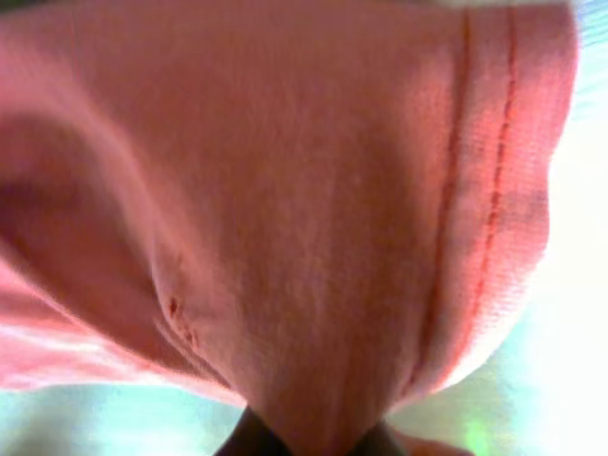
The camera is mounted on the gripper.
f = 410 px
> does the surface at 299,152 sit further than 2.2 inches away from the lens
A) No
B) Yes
B) Yes
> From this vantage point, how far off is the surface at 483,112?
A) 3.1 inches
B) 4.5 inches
B) 4.5 inches
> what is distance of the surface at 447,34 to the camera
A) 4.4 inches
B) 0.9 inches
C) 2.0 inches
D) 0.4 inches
A) 4.4 inches
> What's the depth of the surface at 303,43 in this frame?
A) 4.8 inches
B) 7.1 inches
A) 4.8 inches
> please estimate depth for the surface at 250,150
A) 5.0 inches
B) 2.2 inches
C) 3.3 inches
A) 5.0 inches
